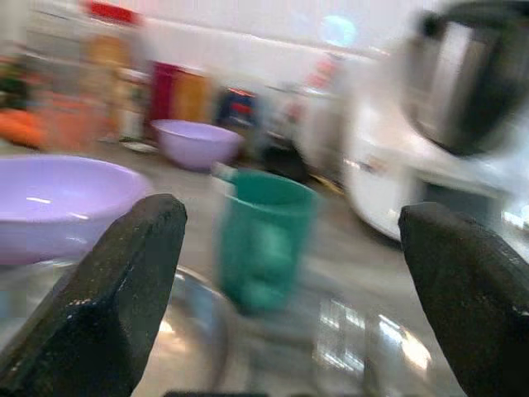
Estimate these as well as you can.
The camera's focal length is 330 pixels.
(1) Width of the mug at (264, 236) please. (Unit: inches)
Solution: Approximately 2.6 in.
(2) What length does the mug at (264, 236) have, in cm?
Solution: Approximately 11.8 cm.
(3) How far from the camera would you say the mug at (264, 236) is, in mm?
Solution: Approximately 228 mm.
